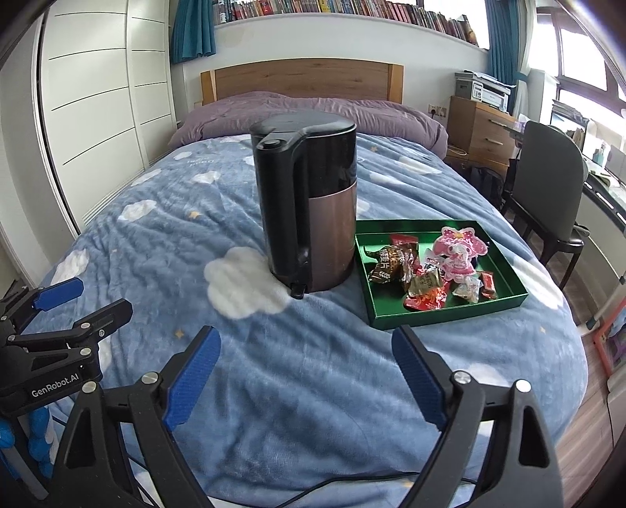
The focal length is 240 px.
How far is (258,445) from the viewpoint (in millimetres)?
200

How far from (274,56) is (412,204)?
1.666 metres

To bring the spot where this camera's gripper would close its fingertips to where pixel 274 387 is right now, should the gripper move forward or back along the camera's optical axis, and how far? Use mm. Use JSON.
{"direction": "forward", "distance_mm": 111}

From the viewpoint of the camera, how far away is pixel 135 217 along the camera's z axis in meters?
0.548

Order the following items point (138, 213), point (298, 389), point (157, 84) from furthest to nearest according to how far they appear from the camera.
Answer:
point (157, 84)
point (138, 213)
point (298, 389)

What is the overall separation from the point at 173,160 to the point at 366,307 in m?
1.087

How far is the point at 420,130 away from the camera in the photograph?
1.067 meters

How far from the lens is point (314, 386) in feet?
0.791

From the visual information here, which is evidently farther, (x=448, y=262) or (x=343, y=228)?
(x=448, y=262)

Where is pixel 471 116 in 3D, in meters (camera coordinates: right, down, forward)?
(1.176, -1.035, 1.171)

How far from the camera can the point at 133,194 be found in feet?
2.220

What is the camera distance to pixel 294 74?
4.499ft

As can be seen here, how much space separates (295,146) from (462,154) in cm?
173.0

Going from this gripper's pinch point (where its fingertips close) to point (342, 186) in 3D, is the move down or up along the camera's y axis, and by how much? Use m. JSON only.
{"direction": "up", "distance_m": 0.124}

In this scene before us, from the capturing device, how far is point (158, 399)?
0.063 metres

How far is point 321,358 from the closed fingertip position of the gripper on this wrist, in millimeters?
166

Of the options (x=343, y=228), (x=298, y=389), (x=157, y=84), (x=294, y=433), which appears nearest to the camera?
(x=294, y=433)

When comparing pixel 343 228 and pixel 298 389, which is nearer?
pixel 298 389

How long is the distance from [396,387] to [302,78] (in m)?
1.886

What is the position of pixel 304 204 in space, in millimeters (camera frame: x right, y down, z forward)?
(-1, -63, 261)

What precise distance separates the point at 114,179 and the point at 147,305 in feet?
3.956

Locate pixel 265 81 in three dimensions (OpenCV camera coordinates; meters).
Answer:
(-0.298, -1.346, 1.411)

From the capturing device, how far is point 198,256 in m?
0.413

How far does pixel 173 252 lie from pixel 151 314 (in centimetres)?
14.7

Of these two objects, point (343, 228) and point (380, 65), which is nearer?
point (343, 228)

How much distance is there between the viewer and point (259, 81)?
1413mm

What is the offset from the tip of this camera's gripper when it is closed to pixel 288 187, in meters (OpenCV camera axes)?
(-0.016, -0.100, 0.071)
